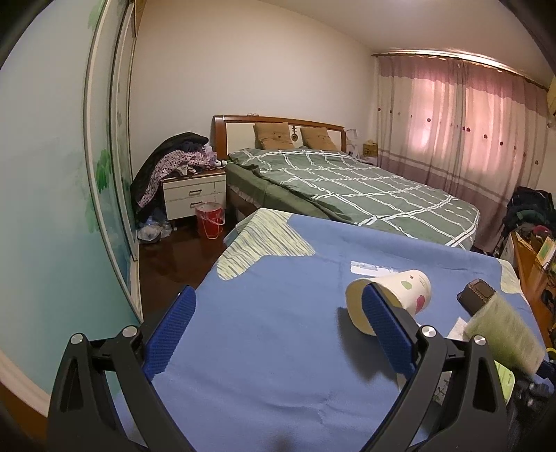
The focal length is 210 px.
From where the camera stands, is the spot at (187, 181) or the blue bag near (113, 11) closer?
no blue bag in view
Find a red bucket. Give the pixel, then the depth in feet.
(209, 219), 5.7 feet
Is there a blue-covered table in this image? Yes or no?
yes
